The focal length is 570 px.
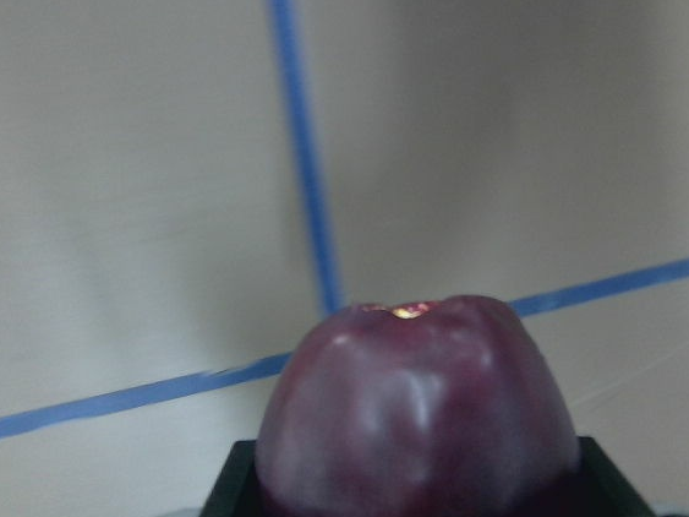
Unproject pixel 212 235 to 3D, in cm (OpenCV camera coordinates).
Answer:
(-6.0, -1.0, 26.1)

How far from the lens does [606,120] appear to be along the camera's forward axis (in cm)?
26.3

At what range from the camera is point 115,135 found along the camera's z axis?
0.248 m

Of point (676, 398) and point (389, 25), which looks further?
point (676, 398)

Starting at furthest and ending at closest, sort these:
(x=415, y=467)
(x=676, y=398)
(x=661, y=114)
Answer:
(x=676, y=398) → (x=661, y=114) → (x=415, y=467)

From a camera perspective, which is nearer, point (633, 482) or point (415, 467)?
point (415, 467)

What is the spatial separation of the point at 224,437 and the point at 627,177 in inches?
9.21

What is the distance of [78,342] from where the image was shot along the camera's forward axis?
0.266 meters

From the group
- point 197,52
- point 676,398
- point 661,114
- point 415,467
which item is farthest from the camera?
point 676,398

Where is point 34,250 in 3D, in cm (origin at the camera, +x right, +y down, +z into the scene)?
(-13.6, -0.4, 25.6)

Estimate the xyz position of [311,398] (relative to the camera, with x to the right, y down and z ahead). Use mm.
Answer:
(-8, 35, 143)

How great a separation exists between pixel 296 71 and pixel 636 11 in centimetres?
15.8

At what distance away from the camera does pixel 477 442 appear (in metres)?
0.133

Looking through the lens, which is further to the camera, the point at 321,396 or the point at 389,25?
the point at 389,25

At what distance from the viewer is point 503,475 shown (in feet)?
0.433

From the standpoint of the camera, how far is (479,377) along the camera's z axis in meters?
0.139

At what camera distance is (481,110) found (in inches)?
10.15

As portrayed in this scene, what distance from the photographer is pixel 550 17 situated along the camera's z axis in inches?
9.89

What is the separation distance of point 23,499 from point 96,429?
0.051 m

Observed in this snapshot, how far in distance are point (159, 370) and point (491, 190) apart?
17.8cm

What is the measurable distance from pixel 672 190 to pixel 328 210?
0.557ft

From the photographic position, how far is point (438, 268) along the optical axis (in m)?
0.272

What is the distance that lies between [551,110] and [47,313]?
0.249m
